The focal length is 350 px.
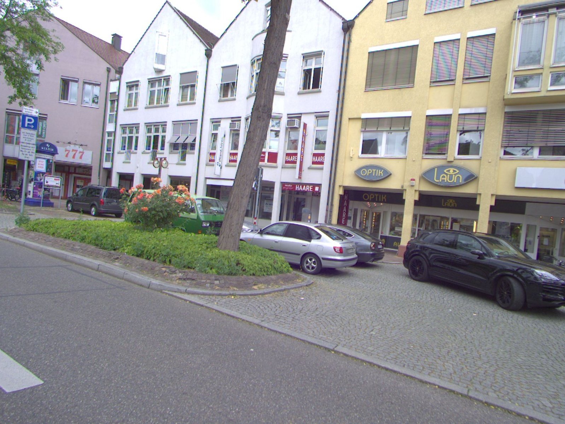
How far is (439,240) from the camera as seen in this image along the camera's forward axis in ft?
34.8

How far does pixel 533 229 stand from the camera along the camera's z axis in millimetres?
16320

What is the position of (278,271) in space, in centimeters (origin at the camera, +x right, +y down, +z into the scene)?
(-10, 134, 806)

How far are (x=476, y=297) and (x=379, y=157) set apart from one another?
9827 mm

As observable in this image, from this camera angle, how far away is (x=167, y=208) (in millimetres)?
9465

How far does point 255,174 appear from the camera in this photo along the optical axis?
8.16 m

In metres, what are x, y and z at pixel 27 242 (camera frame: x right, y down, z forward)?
(-6.53, 0.75, 9.19)

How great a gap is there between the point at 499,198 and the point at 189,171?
19.2 m

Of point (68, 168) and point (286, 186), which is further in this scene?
point (68, 168)

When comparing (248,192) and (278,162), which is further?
(278,162)

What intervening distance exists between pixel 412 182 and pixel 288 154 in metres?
7.52

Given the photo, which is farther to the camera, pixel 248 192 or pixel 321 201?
pixel 321 201

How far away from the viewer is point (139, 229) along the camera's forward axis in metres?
9.07

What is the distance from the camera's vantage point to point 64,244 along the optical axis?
8.70m

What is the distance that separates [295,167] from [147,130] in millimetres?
14472

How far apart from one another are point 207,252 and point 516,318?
6.97 m

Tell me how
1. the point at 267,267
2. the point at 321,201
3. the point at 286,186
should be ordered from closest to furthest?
the point at 267,267, the point at 321,201, the point at 286,186

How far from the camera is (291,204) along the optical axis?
24.2m

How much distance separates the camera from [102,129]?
33.0 m

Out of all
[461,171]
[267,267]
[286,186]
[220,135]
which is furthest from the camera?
[220,135]

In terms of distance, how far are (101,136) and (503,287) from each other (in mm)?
34122

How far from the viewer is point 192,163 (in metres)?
25.0

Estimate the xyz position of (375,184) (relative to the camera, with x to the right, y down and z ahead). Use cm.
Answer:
(477, -134, 1763)
